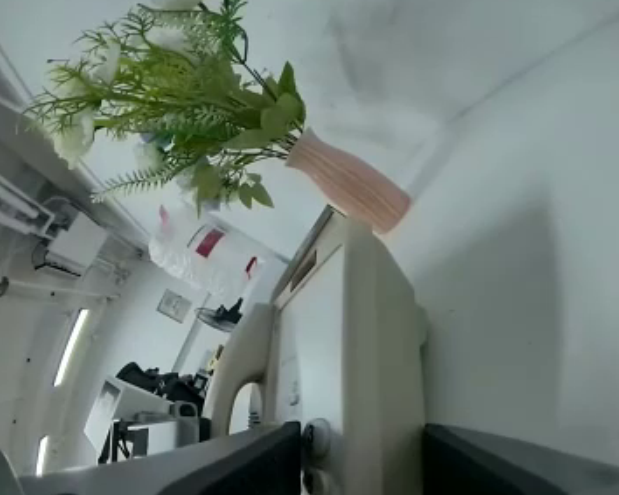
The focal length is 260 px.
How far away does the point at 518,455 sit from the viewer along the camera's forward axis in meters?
0.044

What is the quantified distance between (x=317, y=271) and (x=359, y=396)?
0.060 m

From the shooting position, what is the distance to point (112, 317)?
426.6 centimetres

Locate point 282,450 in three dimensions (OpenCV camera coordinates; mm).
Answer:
(-12, 68, 74)

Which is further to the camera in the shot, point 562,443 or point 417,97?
point 417,97

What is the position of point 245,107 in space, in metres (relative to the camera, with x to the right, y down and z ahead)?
(-0.055, -0.117, 0.218)

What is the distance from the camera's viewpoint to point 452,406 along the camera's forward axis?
0.332 feet

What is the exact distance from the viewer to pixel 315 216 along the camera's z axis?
0.709 m

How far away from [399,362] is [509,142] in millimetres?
197

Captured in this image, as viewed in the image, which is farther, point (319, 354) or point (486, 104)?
point (486, 104)

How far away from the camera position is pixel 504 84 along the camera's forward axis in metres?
0.217

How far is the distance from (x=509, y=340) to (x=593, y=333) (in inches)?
1.53

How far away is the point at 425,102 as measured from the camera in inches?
11.42

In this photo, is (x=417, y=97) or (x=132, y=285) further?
(x=132, y=285)

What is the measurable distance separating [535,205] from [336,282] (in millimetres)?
126

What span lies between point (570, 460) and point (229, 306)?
4.194ft

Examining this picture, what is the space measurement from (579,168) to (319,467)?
196mm

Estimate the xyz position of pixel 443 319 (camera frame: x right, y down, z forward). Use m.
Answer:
(0.081, 0.042, 0.143)

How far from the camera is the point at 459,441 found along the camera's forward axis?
61 mm

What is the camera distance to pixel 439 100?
0.910 feet

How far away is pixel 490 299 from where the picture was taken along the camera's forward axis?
11.9 centimetres

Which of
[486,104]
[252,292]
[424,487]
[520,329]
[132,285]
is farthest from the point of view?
[132,285]

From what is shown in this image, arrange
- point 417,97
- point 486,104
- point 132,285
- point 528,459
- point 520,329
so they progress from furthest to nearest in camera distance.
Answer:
point 132,285
point 417,97
point 486,104
point 520,329
point 528,459
